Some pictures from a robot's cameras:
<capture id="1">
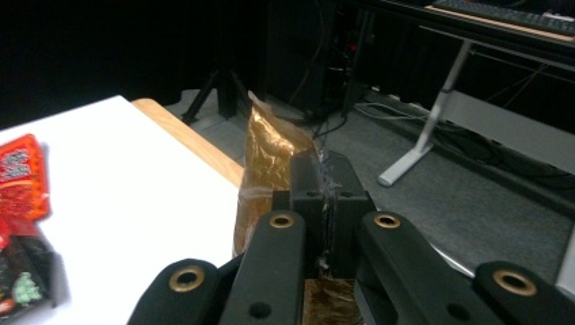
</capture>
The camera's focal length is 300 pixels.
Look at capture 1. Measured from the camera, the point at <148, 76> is 137 centimeters away.
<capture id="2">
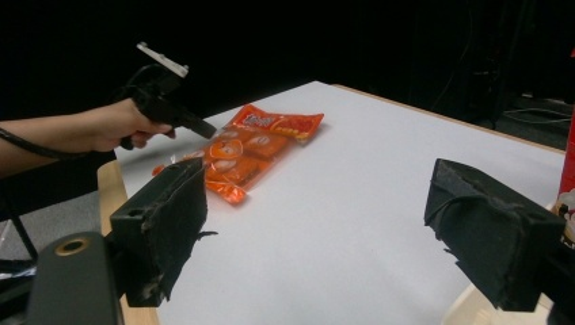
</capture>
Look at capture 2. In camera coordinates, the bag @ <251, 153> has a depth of 48 centimeters.
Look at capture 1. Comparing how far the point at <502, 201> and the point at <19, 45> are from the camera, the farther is the point at <502, 201>.
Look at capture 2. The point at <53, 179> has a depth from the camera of 127 centimeters.
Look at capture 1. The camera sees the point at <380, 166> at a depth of 154 centimeters.
